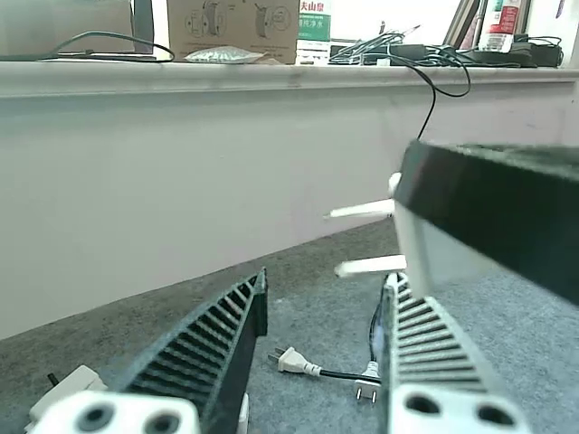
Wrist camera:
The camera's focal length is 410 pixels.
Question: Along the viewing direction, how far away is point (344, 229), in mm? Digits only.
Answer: 709

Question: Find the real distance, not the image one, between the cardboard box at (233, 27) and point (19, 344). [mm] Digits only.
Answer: 465

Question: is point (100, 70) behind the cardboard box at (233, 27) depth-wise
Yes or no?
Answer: No.

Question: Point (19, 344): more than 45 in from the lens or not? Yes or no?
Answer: No.

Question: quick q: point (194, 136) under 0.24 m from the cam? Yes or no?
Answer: No.

